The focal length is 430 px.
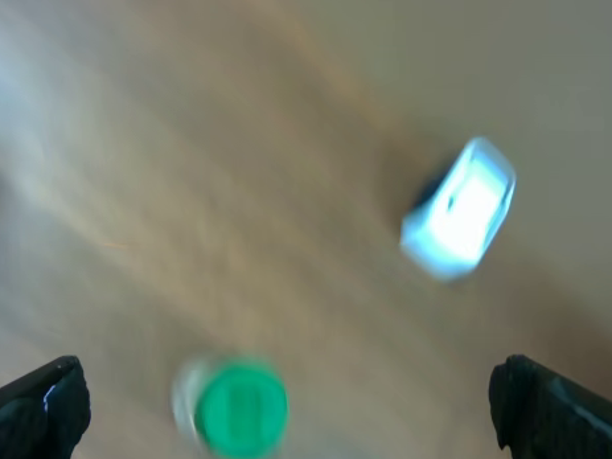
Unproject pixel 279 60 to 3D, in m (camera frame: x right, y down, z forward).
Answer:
(-0.033, -0.209, 0.528)

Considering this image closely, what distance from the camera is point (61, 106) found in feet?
1.237

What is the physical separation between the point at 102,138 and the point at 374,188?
0.322 metres

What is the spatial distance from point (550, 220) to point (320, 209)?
33.9cm

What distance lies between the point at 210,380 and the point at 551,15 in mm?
451

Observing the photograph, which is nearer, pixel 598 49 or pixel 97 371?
pixel 97 371

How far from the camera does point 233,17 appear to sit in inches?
20.03

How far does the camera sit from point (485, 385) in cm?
56.1

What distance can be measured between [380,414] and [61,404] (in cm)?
43.1

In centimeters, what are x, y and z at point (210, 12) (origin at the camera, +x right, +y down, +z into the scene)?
(-11.1, -25.2, 49.3)

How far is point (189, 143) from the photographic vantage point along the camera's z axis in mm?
434

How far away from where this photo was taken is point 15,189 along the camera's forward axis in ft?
1.114

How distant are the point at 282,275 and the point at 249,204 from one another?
0.270 feet

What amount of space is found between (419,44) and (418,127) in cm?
11.7

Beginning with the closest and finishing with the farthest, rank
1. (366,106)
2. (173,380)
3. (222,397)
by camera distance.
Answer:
(222,397) < (173,380) < (366,106)

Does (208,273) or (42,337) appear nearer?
(42,337)

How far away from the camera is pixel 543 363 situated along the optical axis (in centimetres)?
63.8

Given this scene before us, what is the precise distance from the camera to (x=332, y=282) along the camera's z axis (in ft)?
1.571

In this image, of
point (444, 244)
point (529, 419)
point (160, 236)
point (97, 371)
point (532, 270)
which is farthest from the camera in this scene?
point (532, 270)

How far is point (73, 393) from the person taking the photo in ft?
0.294

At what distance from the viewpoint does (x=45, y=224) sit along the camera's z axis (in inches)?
13.55

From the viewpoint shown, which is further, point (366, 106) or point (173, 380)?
point (366, 106)

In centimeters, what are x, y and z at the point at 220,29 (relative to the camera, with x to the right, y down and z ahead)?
(-10.0, -23.2, 49.3)
